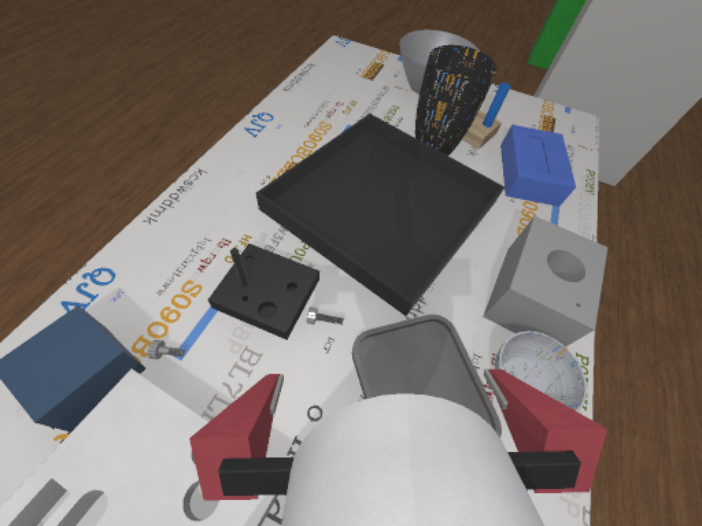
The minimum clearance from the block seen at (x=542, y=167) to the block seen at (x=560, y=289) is 10.7 cm.
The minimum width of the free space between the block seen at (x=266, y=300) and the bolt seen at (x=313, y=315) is 0.8 cm.
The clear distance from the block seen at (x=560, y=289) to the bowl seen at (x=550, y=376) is 0.9 cm.
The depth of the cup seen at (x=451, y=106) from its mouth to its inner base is 13.2 cm.
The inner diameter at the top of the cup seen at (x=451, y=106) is 8.6 cm.
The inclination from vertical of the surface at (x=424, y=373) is 90°.
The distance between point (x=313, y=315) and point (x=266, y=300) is 5.5 cm.
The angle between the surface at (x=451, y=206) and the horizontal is 0°.
